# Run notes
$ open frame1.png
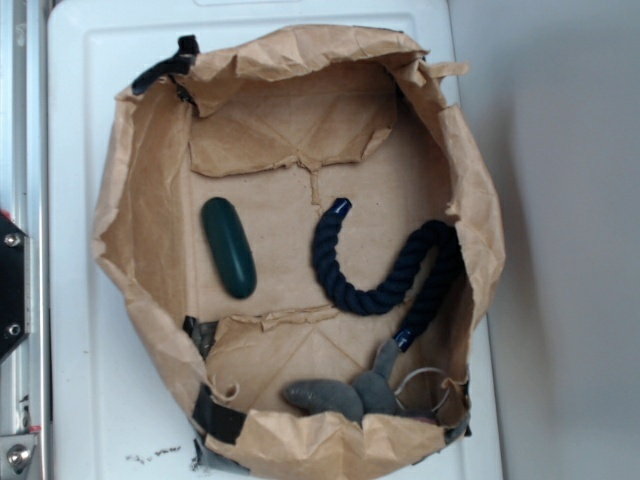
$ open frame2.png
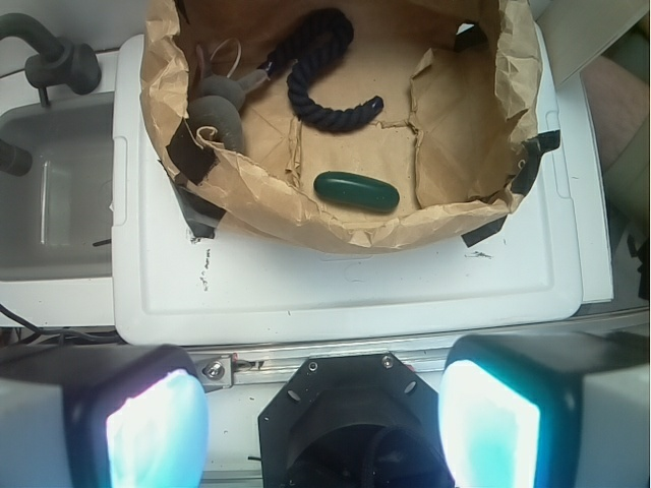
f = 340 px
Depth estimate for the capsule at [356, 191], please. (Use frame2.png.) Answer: 27.5 cm
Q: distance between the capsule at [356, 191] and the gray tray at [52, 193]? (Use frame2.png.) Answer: 28.8 cm
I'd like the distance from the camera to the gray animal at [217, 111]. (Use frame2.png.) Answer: 25.9 cm
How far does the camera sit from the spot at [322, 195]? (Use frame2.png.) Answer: 28.1 cm
